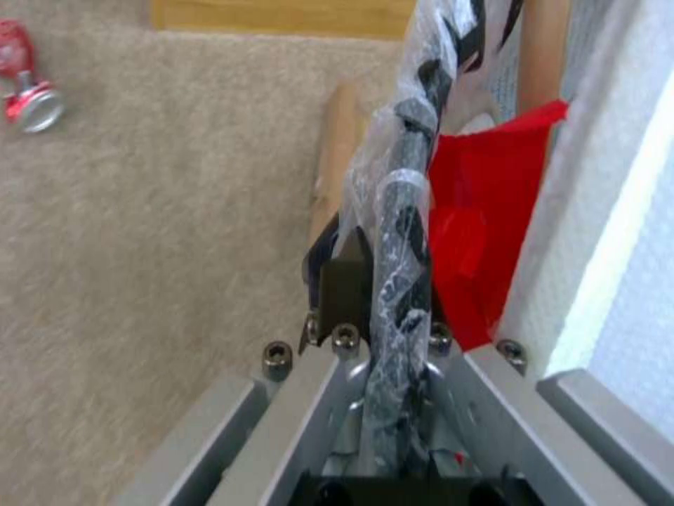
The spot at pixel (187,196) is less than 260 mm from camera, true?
nope
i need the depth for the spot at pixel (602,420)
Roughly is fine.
Depth: 74 mm.
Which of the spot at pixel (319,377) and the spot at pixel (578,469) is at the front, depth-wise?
It's the spot at pixel (578,469).
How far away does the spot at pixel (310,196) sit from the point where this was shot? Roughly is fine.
The spot at pixel (310,196) sits about 503 mm away.
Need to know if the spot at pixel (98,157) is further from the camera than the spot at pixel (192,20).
nope
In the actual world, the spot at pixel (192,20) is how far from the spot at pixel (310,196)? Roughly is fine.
I'd say 263 mm.
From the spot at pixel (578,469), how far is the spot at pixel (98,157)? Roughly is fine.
Just about 515 mm.
